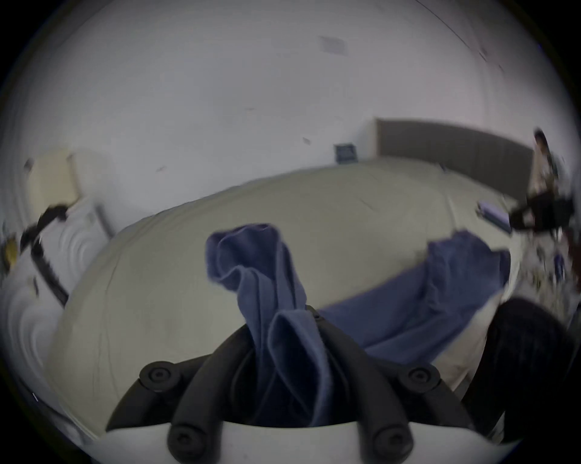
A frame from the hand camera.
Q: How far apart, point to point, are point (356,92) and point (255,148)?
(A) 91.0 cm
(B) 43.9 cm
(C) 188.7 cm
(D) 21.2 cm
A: A
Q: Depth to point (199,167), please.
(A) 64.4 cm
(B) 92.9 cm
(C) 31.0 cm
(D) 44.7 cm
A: B
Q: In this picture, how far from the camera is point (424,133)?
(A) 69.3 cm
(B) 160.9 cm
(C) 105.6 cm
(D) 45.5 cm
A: A
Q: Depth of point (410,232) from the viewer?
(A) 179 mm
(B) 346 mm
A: B
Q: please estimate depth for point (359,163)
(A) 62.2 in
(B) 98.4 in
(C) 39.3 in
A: C
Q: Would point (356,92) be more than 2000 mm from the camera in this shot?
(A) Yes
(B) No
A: B
